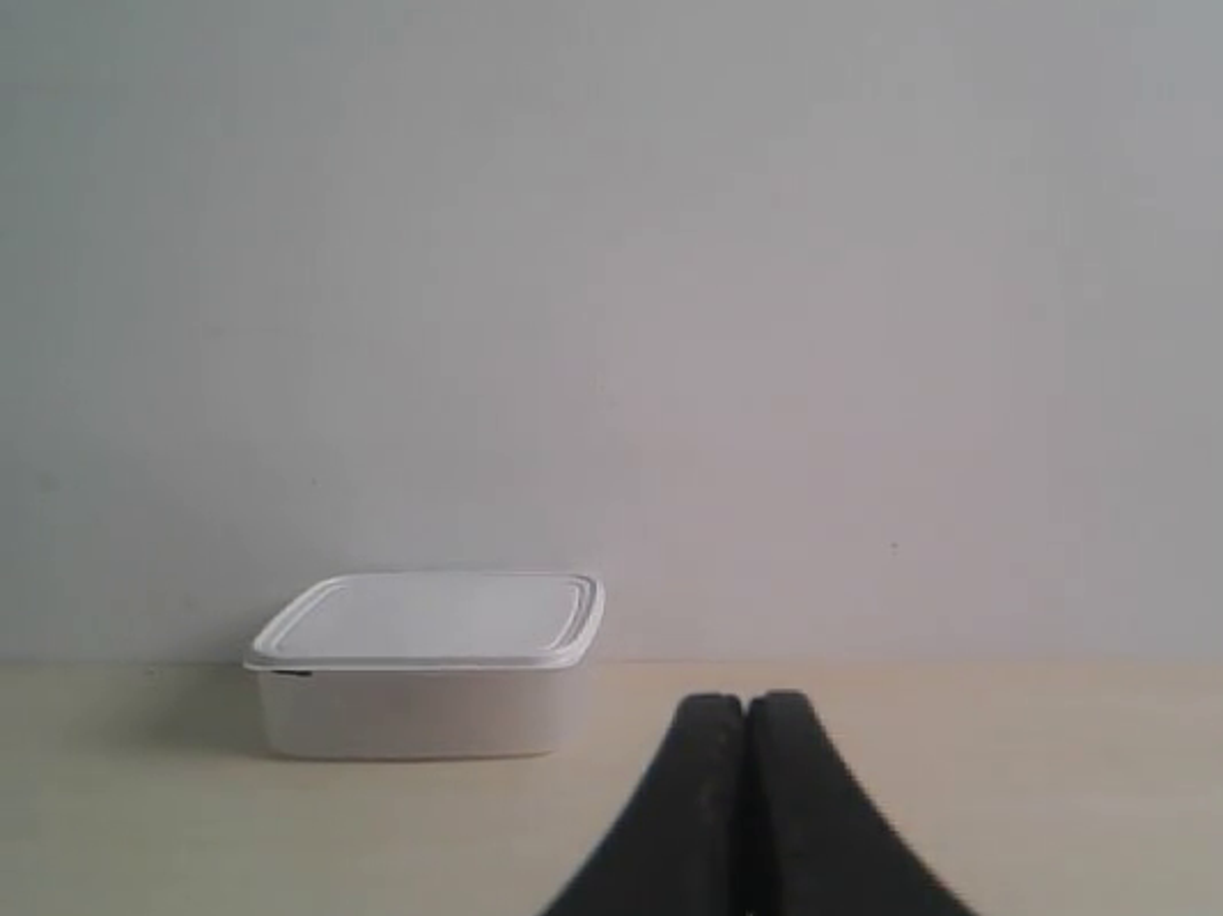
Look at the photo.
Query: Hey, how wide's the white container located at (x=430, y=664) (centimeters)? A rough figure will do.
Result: 17 cm
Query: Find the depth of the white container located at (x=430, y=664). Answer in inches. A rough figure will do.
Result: 22 in
